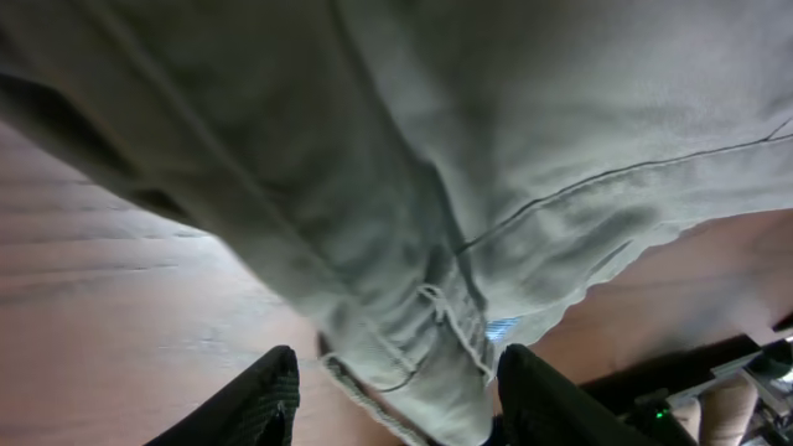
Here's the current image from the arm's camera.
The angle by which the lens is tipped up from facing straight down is 47 degrees.
